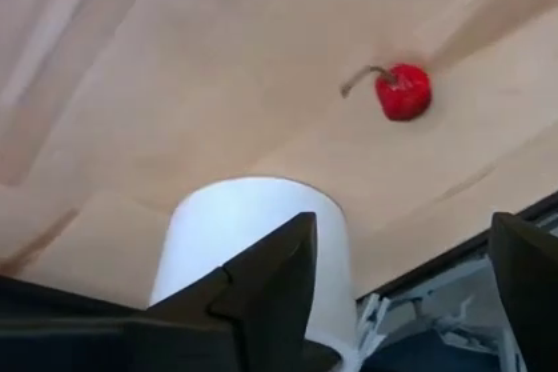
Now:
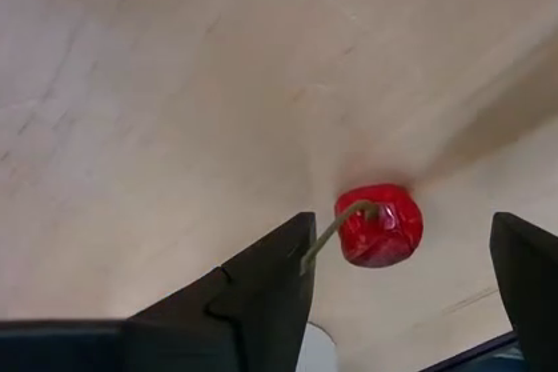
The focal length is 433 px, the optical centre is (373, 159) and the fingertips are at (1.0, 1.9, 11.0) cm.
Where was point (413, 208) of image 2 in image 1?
[425, 81]
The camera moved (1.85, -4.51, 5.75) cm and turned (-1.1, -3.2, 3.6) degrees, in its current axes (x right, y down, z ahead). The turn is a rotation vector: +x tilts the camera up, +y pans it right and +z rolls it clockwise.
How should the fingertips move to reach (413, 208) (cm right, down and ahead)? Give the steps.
Match in image 1: (425, 81)
Lens distortion: small
Corrected for the turn = (425, 81) rotated by (1.1, 3.2, -3.6) degrees = (445, 68)
Shift in y = 68 − 208 = -140 px
Pixels from centre = 68 − 159 = -91 px
Depth = (focal length × move down − pixels from centre × move ahead) ÷ shift = (433 × (-4.51) − (-91) × 5.75) ÷ (-140) = (-1952.83 − (-523.25)) ÷ (-140) = -1429.58 ÷ (-140) = 10.2 cm
Right of the camera = (x − centre x) × depth ÷ focal length = (413 − 373) × 10.2 ÷ 433 = 0.9 cm
Down from the camera = (y − centre y) × depth ÷ focal length = (208 − 159) × 10.2 ÷ 433 = 1.2 cm
Offset = (right, down, depth) − fingertips = (0.9, 1.2, 10.2) − (1.0, 1.9, 11.0) = (-0.1, -0.7, -0.8) cm
Between the fingers? yes
